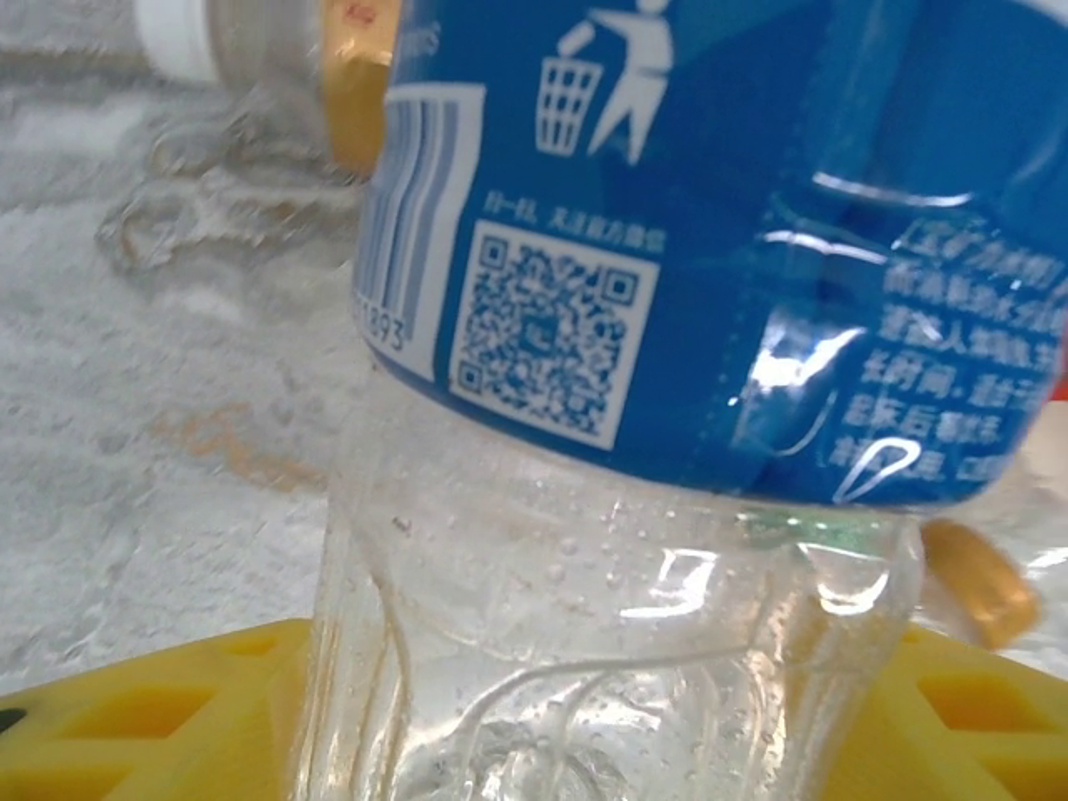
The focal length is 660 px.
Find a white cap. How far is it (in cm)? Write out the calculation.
Location: (172, 25)
Edges: (142, 41), (211, 41)
Apparent span = 211 - 142 = 69 px
Physical span ~ 1.6 cm
Depth = focal length * physical span / apparent span = 660 * 1.6 / 69 = 15.3 cm
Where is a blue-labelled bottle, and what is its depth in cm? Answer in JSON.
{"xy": [710, 267], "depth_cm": 5.4}
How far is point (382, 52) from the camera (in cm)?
14.7
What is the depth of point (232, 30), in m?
0.16
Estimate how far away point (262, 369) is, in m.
0.20
